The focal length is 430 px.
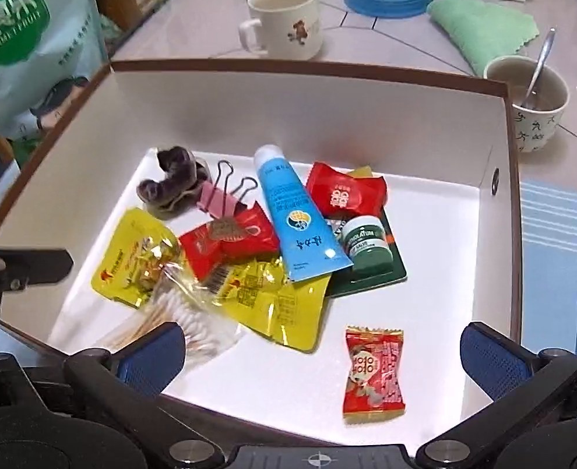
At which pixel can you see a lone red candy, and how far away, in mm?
[374,372], 268 mm

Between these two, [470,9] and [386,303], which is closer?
[386,303]

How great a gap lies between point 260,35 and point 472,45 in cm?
25.1

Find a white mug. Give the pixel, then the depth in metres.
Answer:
(285,20), 0.436 metres

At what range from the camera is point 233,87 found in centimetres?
34.0

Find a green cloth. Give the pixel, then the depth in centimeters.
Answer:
(484, 28), 45.9 centimeters

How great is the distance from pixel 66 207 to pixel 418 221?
0.983 ft

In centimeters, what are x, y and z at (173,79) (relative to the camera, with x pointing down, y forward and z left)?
(-13.2, 35.0, 10.1)

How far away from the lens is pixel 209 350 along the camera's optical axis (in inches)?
12.16

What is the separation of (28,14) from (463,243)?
1.411 feet

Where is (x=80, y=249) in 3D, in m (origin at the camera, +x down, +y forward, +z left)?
(0.014, 0.367, 0.191)

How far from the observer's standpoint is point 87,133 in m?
0.349

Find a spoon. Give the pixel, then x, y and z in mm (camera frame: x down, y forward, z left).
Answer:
(541, 61), at (-169, 349, -245)

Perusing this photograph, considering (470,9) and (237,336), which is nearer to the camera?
(237,336)

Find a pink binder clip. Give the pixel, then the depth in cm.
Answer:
(221, 197), 37.0 cm

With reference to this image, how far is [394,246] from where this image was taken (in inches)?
13.14

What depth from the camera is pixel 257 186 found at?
0.393 metres

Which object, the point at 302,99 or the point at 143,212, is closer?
the point at 302,99

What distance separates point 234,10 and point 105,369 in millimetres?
649

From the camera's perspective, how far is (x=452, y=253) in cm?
32.5

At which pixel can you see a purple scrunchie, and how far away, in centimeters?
(172,180), 36.7 centimeters

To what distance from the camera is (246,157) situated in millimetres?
412

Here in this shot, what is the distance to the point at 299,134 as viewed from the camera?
1.199 feet
